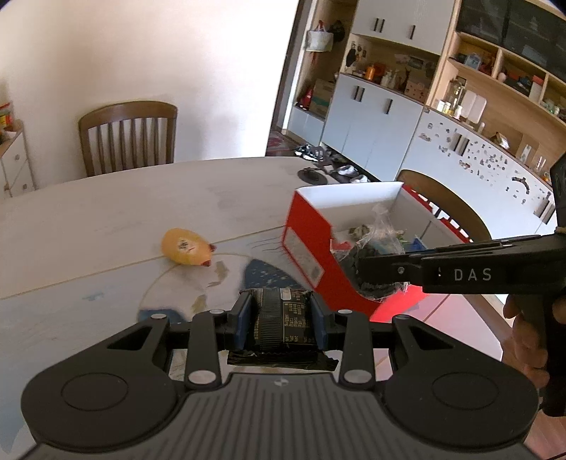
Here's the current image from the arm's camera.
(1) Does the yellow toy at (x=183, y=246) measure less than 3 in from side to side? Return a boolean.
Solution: True
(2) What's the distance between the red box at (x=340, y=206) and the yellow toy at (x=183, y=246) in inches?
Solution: 10.9 in.
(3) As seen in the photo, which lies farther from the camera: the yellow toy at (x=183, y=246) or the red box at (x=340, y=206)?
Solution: The red box.
